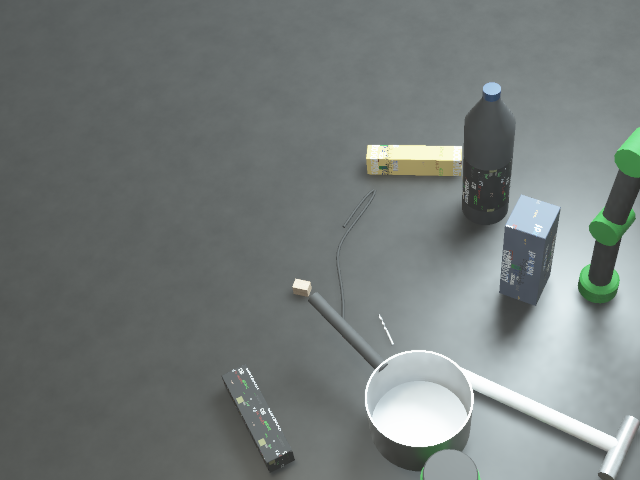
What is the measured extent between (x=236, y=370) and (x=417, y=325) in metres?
0.329

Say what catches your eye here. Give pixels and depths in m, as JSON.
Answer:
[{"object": "bottle", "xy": [488, 158], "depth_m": 1.672}, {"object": "pot", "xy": [410, 399], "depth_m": 1.605}]

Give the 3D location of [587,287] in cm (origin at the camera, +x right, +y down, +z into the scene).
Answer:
(46.6, 8.3, 167.1)

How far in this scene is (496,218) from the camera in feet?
5.932

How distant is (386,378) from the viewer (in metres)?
1.586

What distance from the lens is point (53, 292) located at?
5.978 ft

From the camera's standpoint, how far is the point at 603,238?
61.24 inches

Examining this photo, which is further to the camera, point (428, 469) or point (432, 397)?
point (432, 397)

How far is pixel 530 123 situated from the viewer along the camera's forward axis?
6.454ft

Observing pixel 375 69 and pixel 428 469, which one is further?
pixel 375 69

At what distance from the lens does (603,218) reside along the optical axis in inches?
60.46

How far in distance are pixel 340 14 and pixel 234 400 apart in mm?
1036

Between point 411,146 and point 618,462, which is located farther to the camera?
point 411,146

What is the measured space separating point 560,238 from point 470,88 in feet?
1.422

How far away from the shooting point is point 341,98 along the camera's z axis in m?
2.066

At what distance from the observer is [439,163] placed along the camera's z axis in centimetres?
187.6

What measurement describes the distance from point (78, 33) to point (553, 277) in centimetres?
127.3

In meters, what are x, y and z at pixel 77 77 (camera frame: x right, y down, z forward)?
(-0.554, -0.371, 2.193)
